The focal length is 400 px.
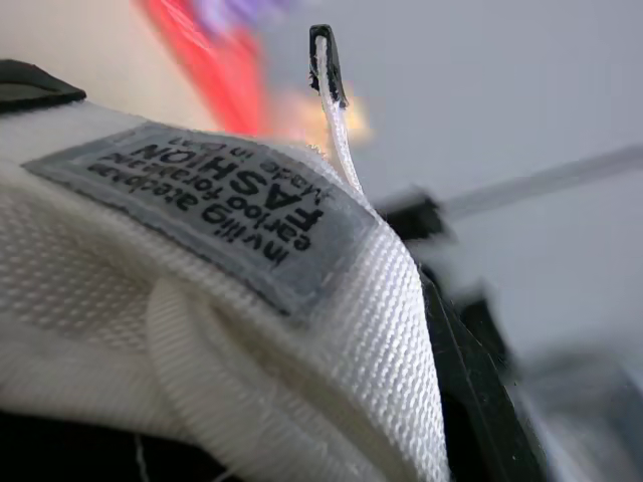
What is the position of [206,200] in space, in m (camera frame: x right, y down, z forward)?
(-0.018, -0.006, 0.059)

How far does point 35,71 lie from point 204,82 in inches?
11.70

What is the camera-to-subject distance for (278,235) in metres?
0.059

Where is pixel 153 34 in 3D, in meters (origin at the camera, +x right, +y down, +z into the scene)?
(-0.135, -0.164, 0.309)

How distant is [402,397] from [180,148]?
53 mm

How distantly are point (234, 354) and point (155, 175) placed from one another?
0.030 metres

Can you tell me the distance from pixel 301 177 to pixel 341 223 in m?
0.011

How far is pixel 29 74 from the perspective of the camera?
76mm

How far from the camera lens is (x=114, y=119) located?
73 millimetres

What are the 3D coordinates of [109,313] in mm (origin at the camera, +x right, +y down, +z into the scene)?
(-31, 10, 56)

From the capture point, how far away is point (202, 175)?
0.062 meters

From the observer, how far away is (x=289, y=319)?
0.055 metres

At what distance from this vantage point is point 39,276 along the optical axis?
0.052m

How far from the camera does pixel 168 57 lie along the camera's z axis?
1.062 ft

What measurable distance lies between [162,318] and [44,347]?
1.6cm

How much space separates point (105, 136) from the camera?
0.067 metres

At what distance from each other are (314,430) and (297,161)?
0.137 feet

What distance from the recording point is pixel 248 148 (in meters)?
0.067
